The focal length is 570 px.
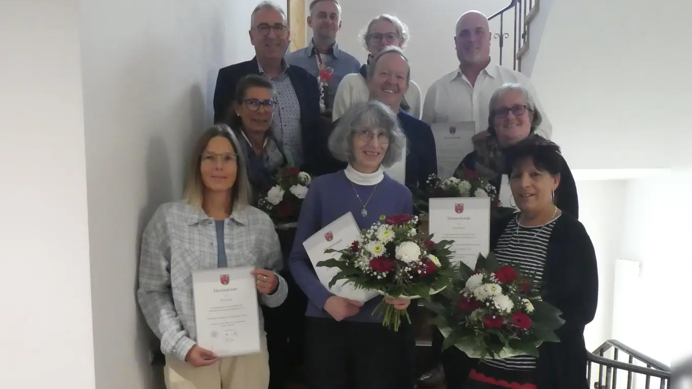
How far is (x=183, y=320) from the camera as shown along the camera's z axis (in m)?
2.10

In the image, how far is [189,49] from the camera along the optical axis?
3.01m

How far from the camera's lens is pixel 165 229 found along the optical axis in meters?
2.14

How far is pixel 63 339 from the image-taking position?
1791 millimetres

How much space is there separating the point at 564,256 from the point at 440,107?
154cm

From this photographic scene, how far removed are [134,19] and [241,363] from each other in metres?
1.38

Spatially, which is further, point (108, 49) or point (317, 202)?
point (317, 202)

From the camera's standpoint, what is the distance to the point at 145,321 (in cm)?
224

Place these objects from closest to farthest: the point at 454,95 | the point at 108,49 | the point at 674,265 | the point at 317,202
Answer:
1. the point at 674,265
2. the point at 108,49
3. the point at 317,202
4. the point at 454,95

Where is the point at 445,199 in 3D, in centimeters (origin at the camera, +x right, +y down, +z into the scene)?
(38, 2, 221)

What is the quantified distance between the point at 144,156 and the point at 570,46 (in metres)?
3.36

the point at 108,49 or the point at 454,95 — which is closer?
the point at 108,49

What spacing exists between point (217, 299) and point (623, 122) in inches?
125

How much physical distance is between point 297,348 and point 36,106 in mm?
1579

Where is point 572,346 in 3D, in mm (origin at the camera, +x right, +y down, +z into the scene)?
(802, 538, 2019)

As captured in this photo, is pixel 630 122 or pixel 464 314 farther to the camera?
pixel 630 122

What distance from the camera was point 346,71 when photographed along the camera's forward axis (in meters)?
3.78

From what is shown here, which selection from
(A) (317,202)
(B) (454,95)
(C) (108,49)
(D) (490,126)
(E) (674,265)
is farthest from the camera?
(B) (454,95)

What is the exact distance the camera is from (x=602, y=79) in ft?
13.4

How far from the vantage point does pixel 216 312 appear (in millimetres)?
2062

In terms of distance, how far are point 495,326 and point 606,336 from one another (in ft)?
16.3

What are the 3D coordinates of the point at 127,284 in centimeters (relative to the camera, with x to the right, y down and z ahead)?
(-79, 33, 206)

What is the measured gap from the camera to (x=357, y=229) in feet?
7.02
